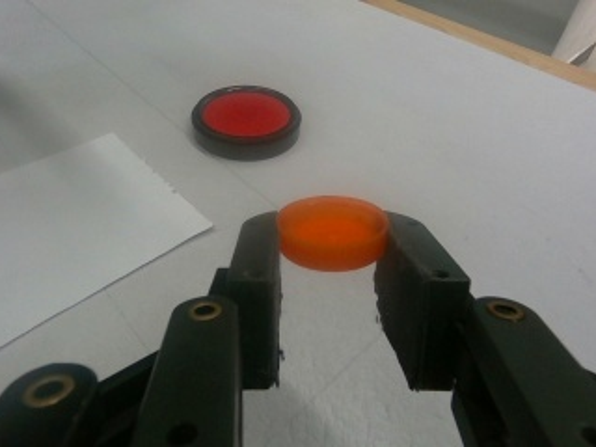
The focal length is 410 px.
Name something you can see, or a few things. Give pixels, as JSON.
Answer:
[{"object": "shallow orange cap", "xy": [332, 230]}]

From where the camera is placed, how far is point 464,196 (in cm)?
23.2

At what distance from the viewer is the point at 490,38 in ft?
1.50

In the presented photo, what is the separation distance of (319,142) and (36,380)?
0.727ft

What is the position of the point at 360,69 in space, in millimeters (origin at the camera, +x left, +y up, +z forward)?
(-51, 127, 334)

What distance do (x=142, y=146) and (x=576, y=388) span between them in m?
0.24

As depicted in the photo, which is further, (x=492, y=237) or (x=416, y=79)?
(x=416, y=79)

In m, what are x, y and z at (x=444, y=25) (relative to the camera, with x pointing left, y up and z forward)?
(-0.171, 0.232, 0.472)

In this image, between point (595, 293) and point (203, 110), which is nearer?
point (595, 293)

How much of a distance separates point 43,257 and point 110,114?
0.402ft

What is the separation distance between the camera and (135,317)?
6.48 inches

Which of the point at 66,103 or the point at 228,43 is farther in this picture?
the point at 228,43

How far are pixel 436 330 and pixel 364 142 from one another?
20.5 cm

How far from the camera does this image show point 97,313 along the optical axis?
164mm

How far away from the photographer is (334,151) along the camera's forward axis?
9.95 inches

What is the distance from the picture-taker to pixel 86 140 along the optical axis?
0.24 meters

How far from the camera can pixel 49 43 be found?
33.4 cm

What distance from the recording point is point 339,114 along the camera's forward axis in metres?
0.28
